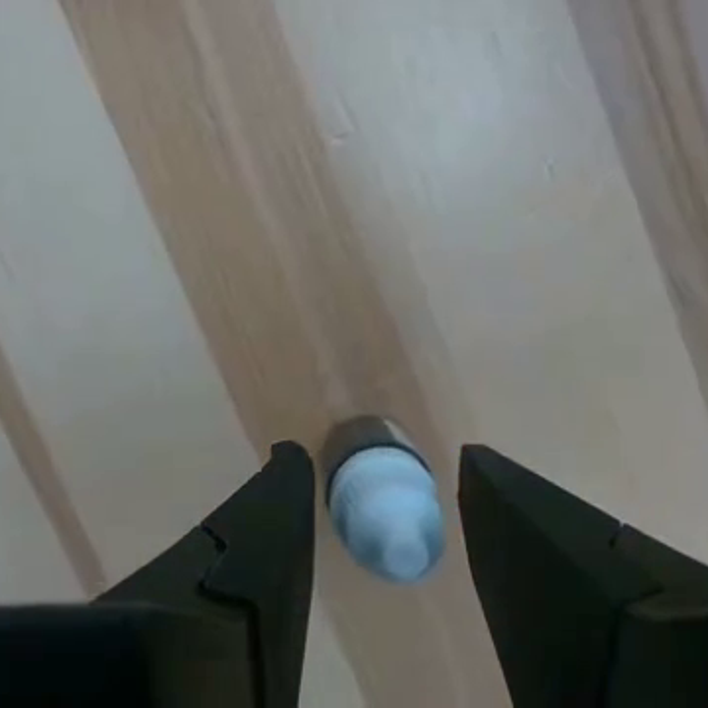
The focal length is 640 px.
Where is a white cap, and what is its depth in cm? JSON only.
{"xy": [384, 500], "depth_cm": 9.9}
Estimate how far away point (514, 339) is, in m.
0.13
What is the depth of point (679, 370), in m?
0.13
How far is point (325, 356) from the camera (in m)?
0.13
